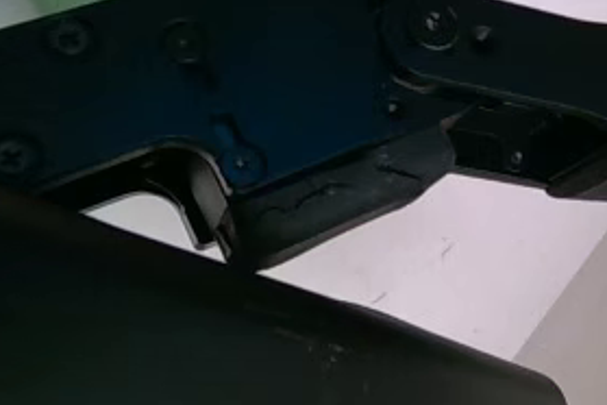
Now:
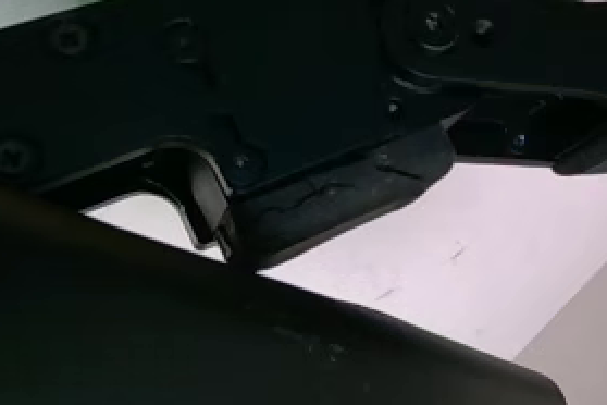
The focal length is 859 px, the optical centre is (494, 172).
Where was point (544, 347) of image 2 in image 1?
[543, 341]
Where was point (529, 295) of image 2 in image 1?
[522, 288]
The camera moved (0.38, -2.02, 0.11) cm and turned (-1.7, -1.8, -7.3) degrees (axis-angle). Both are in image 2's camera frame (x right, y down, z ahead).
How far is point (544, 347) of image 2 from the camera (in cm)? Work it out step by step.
Same point in image 1: (543, 341)
Lens distortion: small
Without the rotation = (543, 341) rotated by (1.7, 1.8, 7.3) degrees = (550, 322)
Disparity in y = 322 - 347 = -25 px
Pixels from centre = 322 - 172 = 150 px
Depth = (focal length * move down - pixels from centre * move ahead) / disparity = (859 * (-2.02) - 150 * 0.11) / (-25) = (-1735.18 - 16.5) / (-25) = -1751.68 / (-25) = 70.1 cm
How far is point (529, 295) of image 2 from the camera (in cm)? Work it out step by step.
Same point in image 1: (522, 288)
Lens distortion: small
Without the rotation = (522, 288) rotated by (1.7, 1.8, 7.3) degrees = (536, 267)
Disparity in y = 267 - 295 = -28 px
Pixels from centre = 267 - 172 = 95 px
Depth = (focal length * move down - pixels from centre * move ahead) / disparity = (859 * (-2.02) - 95 * 0.11) / (-28) = (-1735.18 - 10.45) / (-28) = -1745.63 / (-28) = 62.3 cm
